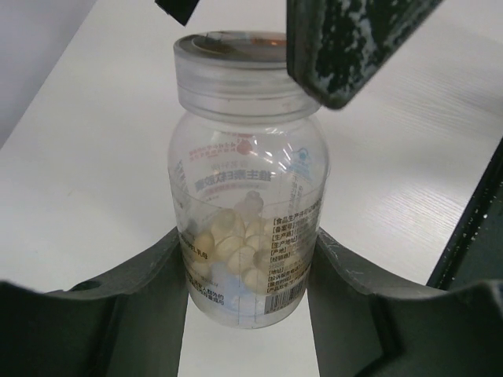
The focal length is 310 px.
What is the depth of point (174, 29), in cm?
52.5
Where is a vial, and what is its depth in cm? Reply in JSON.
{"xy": [248, 165], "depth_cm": 7.7}
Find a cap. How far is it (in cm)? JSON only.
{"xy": [233, 78], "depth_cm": 6.6}
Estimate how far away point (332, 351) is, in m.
0.09
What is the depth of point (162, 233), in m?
0.46
